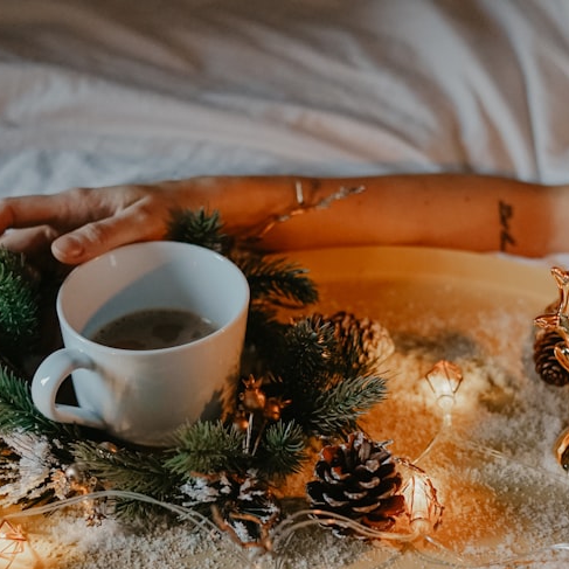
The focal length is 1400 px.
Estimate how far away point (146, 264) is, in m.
0.68
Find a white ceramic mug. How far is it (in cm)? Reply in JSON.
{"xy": [154, 369], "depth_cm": 61.7}
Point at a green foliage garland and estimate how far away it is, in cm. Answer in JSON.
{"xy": [200, 455], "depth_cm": 62.1}
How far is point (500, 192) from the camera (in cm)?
83.4
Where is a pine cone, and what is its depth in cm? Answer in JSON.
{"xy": [358, 484], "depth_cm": 61.9}
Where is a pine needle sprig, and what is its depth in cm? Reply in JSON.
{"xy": [0, 401], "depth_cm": 65.4}
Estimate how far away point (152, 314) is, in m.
0.69
